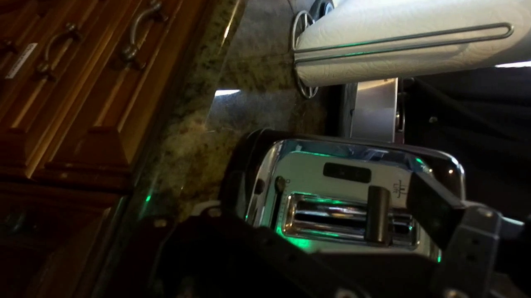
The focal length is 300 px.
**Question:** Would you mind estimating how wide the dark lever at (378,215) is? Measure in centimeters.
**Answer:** approx. 1.4 cm

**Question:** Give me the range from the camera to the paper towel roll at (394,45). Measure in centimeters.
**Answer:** approx. 35.5 cm

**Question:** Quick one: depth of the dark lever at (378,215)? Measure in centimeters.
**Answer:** approx. 20.5 cm

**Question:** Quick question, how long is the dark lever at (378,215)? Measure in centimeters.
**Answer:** approx. 3.9 cm

